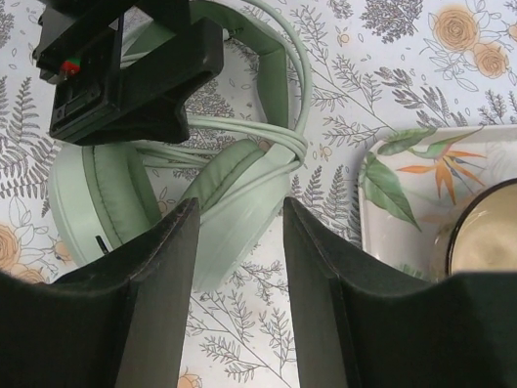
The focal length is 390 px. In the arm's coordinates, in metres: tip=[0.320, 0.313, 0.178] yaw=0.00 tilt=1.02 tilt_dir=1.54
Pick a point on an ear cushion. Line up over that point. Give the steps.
Ear cushion: pixel (236, 158)
Going straight down, the gripper lands at: (237, 210)
Gap right in the picture ≈ -0.001 m
Gap up in the picture ≈ 0.030 m
Picture right, in the arm's axes = (cos(yaw), sin(yaw)) = (cos(0.00), sin(0.00)) = (1.000, 0.000)
Picture up, in the arm's axes = (-sin(yaw), cos(yaw)) = (0.000, 1.000)
Move = gap right × picture right + gap up × picture up = -0.001 × (1.000, 0.000) + 0.030 × (0.000, 1.000) = (-0.001, 0.030) m
Goal = tip + move = (0.320, 0.313) + (-0.001, 0.030) = (0.319, 0.343) m
Length of the move = √((-0.001)² + 0.030²) = 0.030 m
Lined up before the move (within 0.02 m)? 0.030 ≥ 0.02, so no
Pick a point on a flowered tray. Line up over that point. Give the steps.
Flowered tray: pixel (422, 175)
Going straight down, the gripper lands at: (237, 210)
Gap right in the picture ≈ 0.154 m
Gap up in the picture ≈ 0.029 m
Picture right, in the arm's axes = (cos(yaw), sin(yaw)) = (cos(0.00), sin(0.00)) = (1.000, 0.000)
Picture up, in the arm's axes = (-sin(yaw), cos(yaw)) = (0.000, 1.000)
Move = gap right × picture right + gap up × picture up = 0.154 × (1.000, 0.000) + 0.029 × (0.000, 1.000) = (0.154, 0.029) m
Goal = tip + move = (0.320, 0.313) + (0.154, 0.029) = (0.474, 0.342) m
Length of the move = √(0.154² + 0.029²) = 0.157 m
Lined up before the move (within 0.02 m)? 0.157 ≥ 0.02, so no
